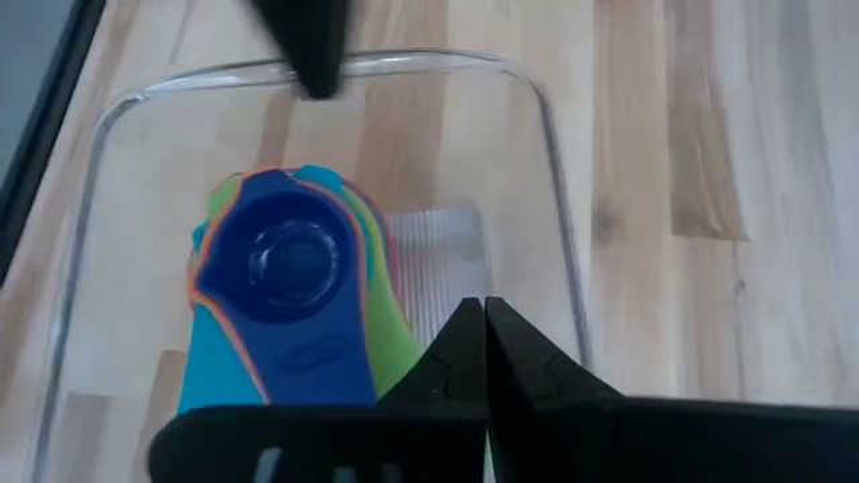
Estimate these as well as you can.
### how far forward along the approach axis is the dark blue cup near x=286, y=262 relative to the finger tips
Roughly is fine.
6 cm forward.

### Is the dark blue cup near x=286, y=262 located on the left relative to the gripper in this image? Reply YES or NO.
YES

